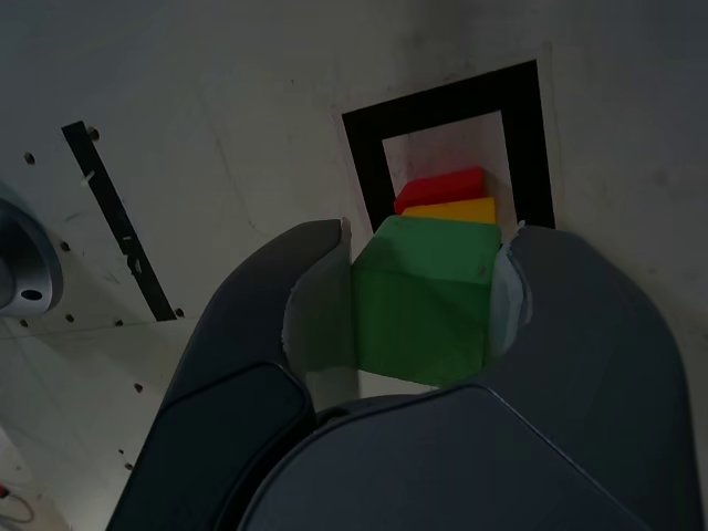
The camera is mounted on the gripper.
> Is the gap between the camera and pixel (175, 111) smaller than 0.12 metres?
no
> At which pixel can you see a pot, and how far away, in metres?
There isn't a pot in this view.
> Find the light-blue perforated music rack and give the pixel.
I don't see the light-blue perforated music rack anywhere in the frame.
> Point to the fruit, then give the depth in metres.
I don't see any fruit in this image.
